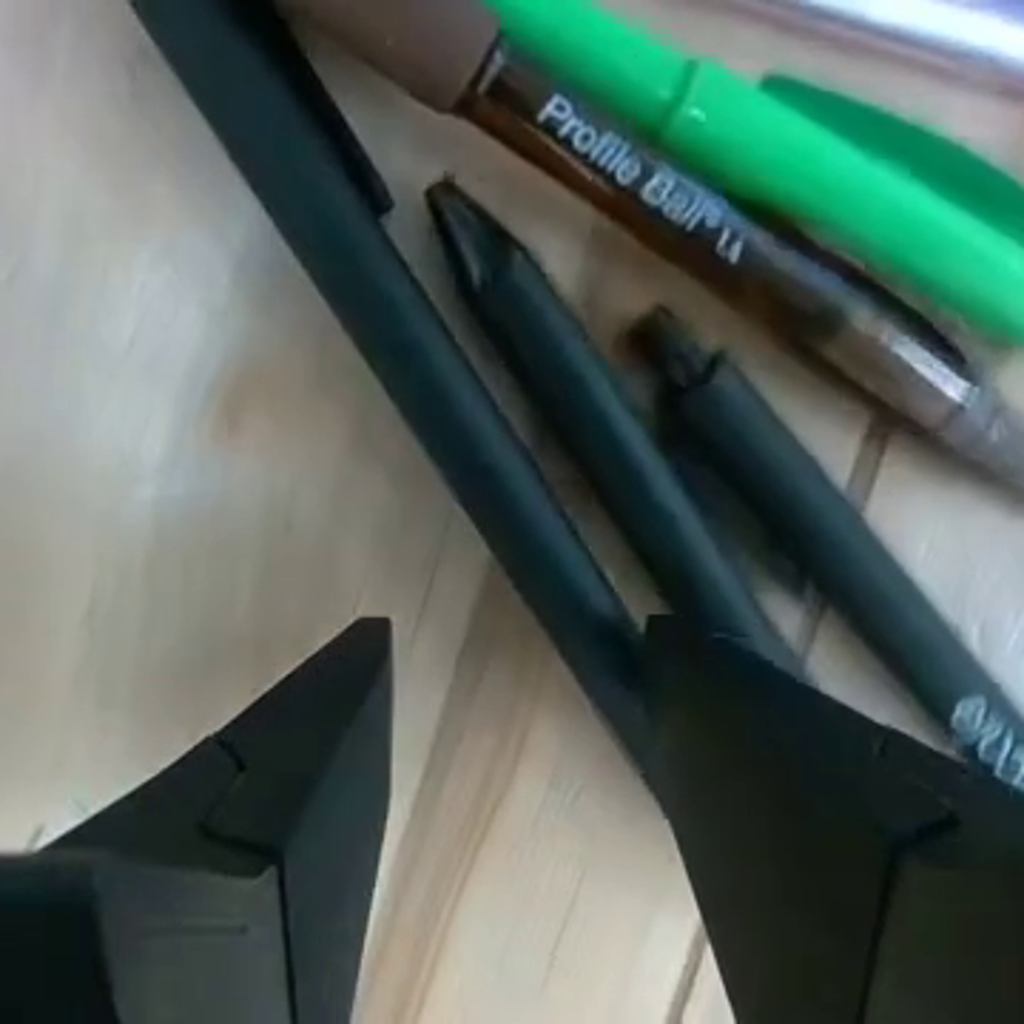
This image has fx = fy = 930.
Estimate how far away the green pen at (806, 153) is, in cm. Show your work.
Physical size ≈ 1.6 cm
Edges: (776, 209), (839, 94)
Size in pixels = sqrt((839 - 776)^2 + (209 - 94)^2) = 131 px
Distance = focal length * physical size / size in pixels = 930 * 1.6 / 131 = 11.4 cm
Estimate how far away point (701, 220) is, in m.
0.106
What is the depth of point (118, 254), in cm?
10.4
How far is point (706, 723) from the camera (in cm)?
8.7
